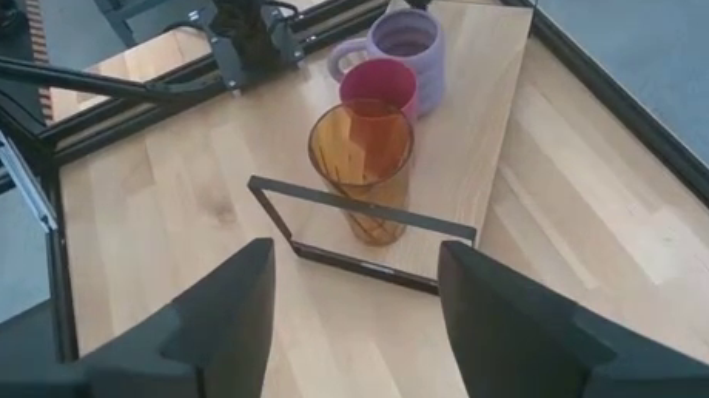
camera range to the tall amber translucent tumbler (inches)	19.4
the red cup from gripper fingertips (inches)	17.0
